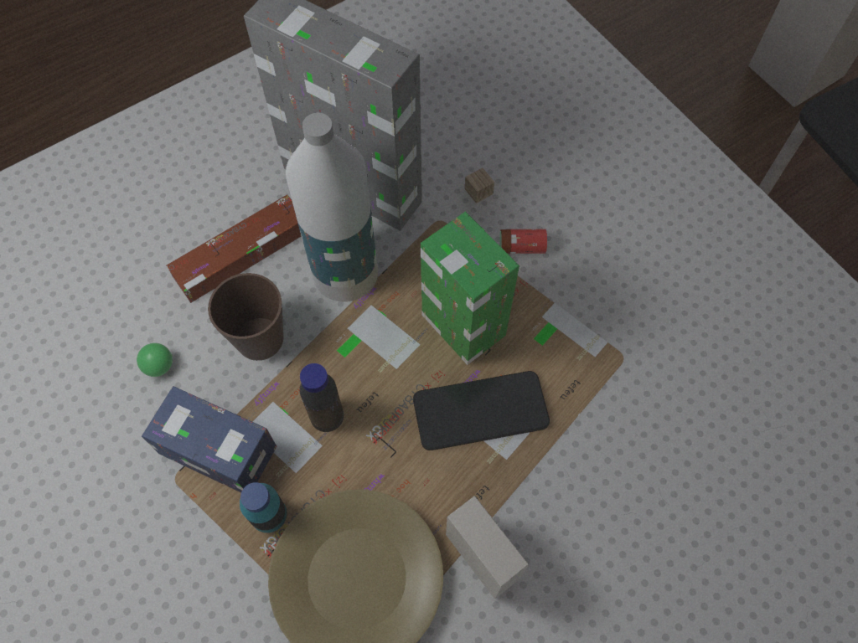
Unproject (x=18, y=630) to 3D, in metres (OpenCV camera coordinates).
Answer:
(-0.458, 0.345, 0.938)

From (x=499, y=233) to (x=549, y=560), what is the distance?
0.443 meters

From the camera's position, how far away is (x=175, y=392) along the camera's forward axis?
982 mm

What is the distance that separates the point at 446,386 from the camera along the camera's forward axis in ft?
3.454

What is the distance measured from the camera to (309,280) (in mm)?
1128

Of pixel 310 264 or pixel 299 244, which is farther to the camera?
pixel 299 244

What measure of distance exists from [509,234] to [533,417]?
9.88 inches

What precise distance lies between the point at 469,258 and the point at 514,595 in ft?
1.264

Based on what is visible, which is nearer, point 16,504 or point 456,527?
point 456,527

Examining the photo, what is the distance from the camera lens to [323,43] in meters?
0.926

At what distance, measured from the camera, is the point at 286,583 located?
94.5cm

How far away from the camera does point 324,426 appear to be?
1016mm

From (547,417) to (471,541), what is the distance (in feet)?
0.705

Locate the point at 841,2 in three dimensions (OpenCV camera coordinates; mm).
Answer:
(972, -751, 1981)

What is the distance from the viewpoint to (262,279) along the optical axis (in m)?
1.021

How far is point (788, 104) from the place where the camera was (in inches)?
90.12

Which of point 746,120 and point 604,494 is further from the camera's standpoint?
point 746,120

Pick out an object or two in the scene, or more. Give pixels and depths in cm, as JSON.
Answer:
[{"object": "box", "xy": [346, 90], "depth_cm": 95.0}, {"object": "cup", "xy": [249, 315], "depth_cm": 108.8}]
